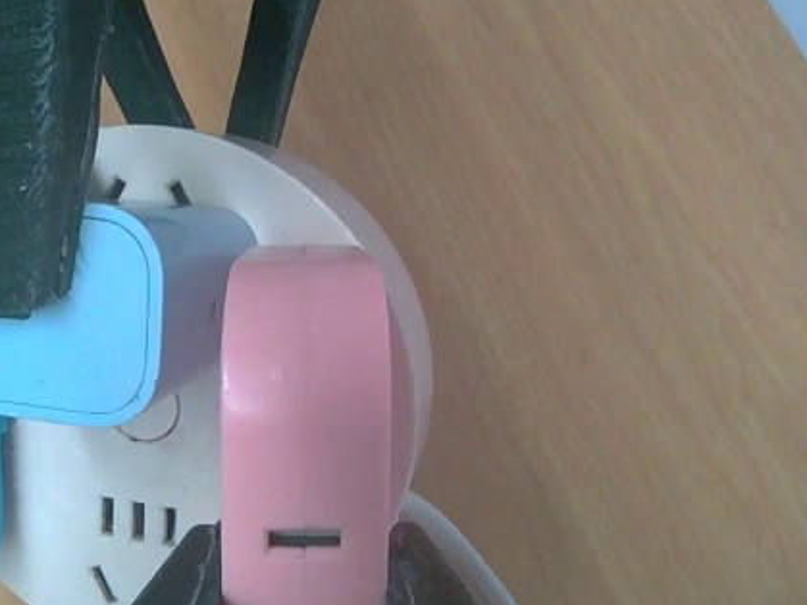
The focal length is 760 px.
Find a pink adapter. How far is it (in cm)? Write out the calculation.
Position in the image: (309, 513)
Opposite edges: (222, 505), (390, 505)
Size in pixels = 390 - 222 = 168 px
True size ≈ 1.7 cm
Distance from the camera = focal length × true size / size in pixels = 760 × 1.7 / 168 = 7.7 cm
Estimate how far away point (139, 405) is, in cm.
9.0
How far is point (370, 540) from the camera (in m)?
0.07
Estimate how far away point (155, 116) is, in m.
0.16
